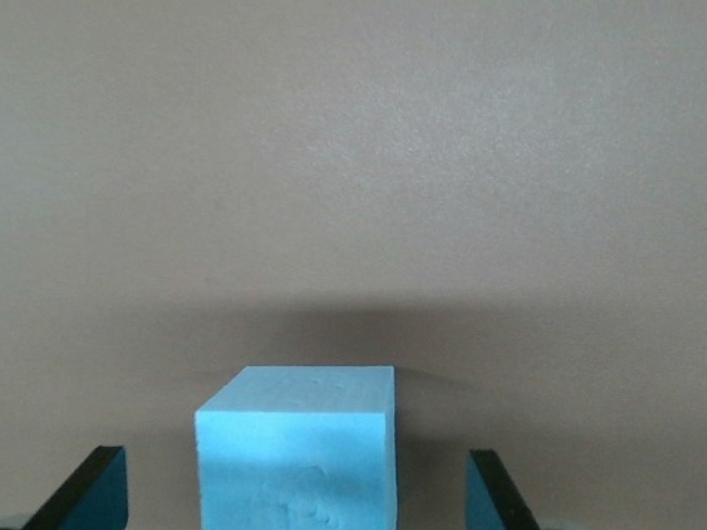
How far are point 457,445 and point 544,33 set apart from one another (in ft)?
0.523

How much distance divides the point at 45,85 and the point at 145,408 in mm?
140

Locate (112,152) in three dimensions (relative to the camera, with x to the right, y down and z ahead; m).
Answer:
(-0.098, -0.046, 0.229)

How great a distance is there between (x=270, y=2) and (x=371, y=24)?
4.0 cm

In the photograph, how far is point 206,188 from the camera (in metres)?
0.227

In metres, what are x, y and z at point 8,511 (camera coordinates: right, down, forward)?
(-0.152, 0.108, 0.251)

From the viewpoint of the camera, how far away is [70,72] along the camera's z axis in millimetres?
227

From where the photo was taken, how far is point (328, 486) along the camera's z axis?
0.533 ft

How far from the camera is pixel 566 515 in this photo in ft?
0.750

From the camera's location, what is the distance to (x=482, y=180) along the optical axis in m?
0.217

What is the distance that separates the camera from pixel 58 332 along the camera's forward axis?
240 millimetres

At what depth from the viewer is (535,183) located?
21.6cm

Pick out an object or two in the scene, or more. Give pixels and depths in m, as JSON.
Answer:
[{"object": "blue block", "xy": [296, 483], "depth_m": 0.163}]

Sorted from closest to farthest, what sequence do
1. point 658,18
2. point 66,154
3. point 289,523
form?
point 289,523, point 658,18, point 66,154

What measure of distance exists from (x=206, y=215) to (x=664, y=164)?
0.570ft

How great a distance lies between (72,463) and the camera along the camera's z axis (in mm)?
246

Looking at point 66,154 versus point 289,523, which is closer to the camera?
point 289,523

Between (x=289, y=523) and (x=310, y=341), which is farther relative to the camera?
(x=310, y=341)
